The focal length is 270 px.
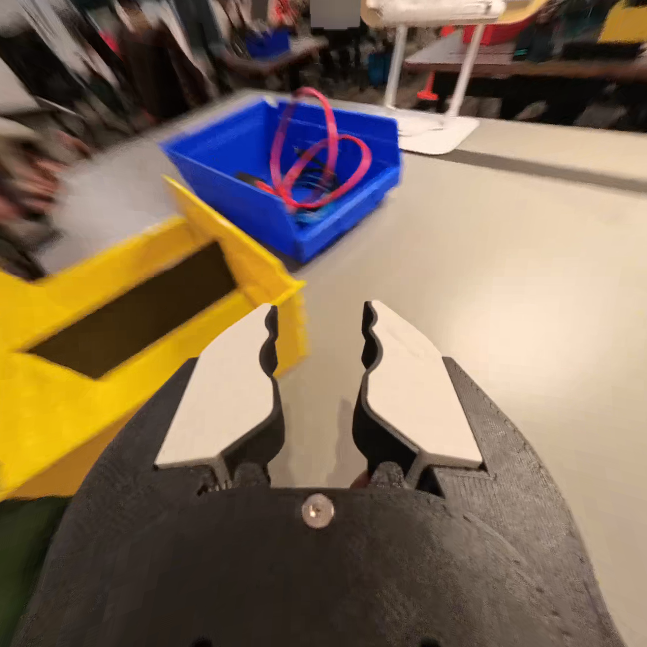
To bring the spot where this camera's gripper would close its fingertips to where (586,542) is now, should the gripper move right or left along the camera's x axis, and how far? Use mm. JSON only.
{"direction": "right", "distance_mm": 168}

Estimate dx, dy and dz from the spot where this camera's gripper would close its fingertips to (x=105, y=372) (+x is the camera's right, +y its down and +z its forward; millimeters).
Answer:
(-235, 61, 150)

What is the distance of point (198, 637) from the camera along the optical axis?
1.46 inches

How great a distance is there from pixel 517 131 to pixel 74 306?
77.5cm

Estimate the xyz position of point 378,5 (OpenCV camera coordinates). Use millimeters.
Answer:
(100, -577, 493)

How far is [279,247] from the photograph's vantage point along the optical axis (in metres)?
0.37

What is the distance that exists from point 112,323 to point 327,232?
0.25m

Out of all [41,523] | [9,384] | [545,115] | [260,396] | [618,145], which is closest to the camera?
[260,396]

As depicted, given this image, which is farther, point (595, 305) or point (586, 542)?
point (595, 305)

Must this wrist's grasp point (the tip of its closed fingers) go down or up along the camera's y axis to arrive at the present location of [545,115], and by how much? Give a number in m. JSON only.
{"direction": "up", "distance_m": 1.287}

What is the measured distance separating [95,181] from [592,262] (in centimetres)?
91.6

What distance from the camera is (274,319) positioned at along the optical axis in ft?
0.39

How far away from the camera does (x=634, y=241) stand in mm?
313

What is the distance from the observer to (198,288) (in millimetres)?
315

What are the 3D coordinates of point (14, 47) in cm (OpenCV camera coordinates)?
(-294.9, -263.7, 258.9)

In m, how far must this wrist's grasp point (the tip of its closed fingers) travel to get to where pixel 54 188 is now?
0.46

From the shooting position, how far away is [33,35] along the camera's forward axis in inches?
103.54

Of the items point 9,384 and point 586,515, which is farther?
point 9,384

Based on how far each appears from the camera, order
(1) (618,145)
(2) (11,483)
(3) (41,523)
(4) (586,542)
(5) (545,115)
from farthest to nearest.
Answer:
(5) (545,115)
(1) (618,145)
(3) (41,523)
(4) (586,542)
(2) (11,483)

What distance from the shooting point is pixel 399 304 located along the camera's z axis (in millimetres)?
306

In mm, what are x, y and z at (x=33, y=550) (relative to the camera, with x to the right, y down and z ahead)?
(-256, 201, 240)

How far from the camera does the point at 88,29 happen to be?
7.825 ft

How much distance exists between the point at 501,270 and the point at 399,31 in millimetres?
531

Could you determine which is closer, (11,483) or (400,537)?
(400,537)

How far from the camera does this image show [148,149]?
694 millimetres

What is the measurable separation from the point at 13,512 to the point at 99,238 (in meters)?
0.41

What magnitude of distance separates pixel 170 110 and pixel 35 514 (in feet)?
8.63
